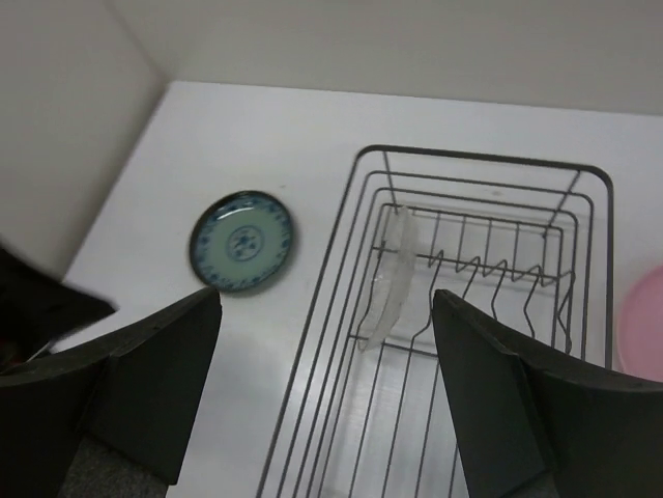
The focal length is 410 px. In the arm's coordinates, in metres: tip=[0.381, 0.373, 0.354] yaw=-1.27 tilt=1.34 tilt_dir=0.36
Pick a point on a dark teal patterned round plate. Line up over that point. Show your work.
Dark teal patterned round plate: at (240, 243)
Going straight down, the gripper lands at: (408, 397)
Offset right in the image ≈ -0.212 m
Offset up in the image ≈ 0.200 m
Image right, in the arm's axes = (cos(yaw), sin(yaw)) = (cos(-1.27), sin(-1.27)) = (0.296, -0.955)
Image up, in the arm's axes = (-sin(yaw), cos(yaw)) = (0.955, 0.296)
Move = offset right × image right + offset up × image up = -0.212 × (0.296, -0.955) + 0.200 × (0.955, 0.296) = (0.128, 0.262) m
Goal = tip + move = (0.381, 0.373) + (0.128, 0.262) = (0.509, 0.635) m
Length of the move = √(0.128² + 0.262²) = 0.292 m
Already lined up (within 0.02 m)? 0.292 ≥ 0.02, so no
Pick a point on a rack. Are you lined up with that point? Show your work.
Rack: at (516, 228)
Going straight down, the gripper lands at: (408, 397)
Offset right in the image ≈ 0.141 m
Offset up in the image ≈ 0.190 m
Image right, in the arm's axes = (cos(yaw), sin(yaw)) = (cos(-1.27), sin(-1.27)) = (0.296, -0.955)
Image up, in the arm's axes = (-sin(yaw), cos(yaw)) = (0.955, 0.296)
Move = offset right × image right + offset up × image up = 0.141 × (0.296, -0.955) + 0.190 × (0.955, 0.296) = (0.223, -0.078) m
Goal = tip + move = (0.381, 0.373) + (0.223, -0.078) = (0.604, 0.295) m
Length of the move = √(0.223² + (-0.078)²) = 0.236 m
Lined up (within 0.02 m)? 0.236 ≥ 0.02, so no
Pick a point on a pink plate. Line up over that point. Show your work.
Pink plate: at (640, 316)
Going straight down, the gripper lands at: (408, 397)
Offset right in the image ≈ 0.243 m
Offset up in the image ≈ 0.073 m
Image right, in the arm's axes = (cos(yaw), sin(yaw)) = (cos(-1.27), sin(-1.27)) = (0.296, -0.955)
Image up, in the arm's axes = (-sin(yaw), cos(yaw)) = (0.955, 0.296)
Move = offset right × image right + offset up × image up = 0.243 × (0.296, -0.955) + 0.073 × (0.955, 0.296) = (0.142, -0.210) m
Goal = tip + move = (0.381, 0.373) + (0.142, -0.210) = (0.523, 0.163) m
Length of the move = √(0.142² + (-0.210)²) = 0.254 m
Already lined up (within 0.02 m)? 0.254 ≥ 0.02, so no
